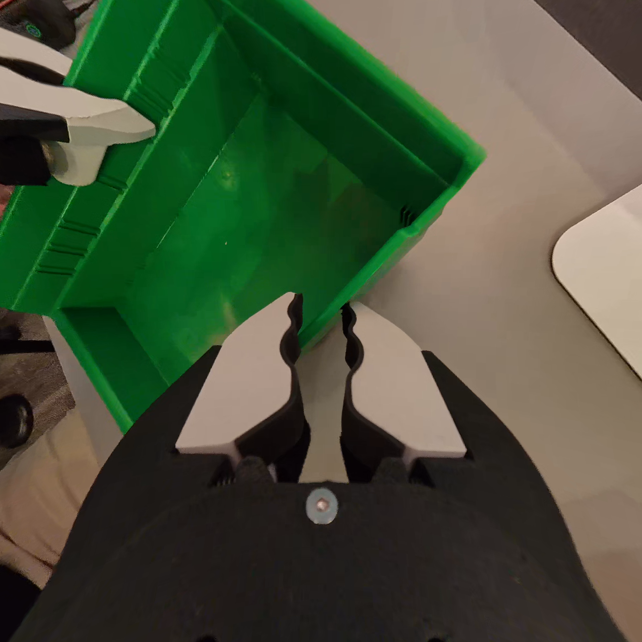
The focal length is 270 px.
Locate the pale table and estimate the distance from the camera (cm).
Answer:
(521, 139), 21.5 cm

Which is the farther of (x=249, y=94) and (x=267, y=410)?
(x=249, y=94)

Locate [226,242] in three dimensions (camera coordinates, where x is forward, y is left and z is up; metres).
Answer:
(0.238, 0.084, 0.070)

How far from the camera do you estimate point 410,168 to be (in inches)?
5.47

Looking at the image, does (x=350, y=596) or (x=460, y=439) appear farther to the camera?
(x=460, y=439)

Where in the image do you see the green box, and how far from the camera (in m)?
(260,225), 0.227 m

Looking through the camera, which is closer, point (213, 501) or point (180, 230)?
point (213, 501)

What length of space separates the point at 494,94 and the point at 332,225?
0.18m

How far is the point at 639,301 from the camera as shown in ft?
0.61

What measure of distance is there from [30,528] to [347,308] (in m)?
0.47

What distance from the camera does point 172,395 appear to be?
0.07m

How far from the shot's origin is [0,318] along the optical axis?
129.9cm

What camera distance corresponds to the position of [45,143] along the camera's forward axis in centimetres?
15.9

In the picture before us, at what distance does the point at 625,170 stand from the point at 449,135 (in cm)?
19.9

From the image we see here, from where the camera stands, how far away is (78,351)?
0.23 meters

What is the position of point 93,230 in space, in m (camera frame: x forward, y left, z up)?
(0.216, 0.183, 0.073)

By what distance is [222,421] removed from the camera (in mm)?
68

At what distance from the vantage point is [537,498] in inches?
2.15

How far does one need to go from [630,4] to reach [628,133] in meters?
0.10
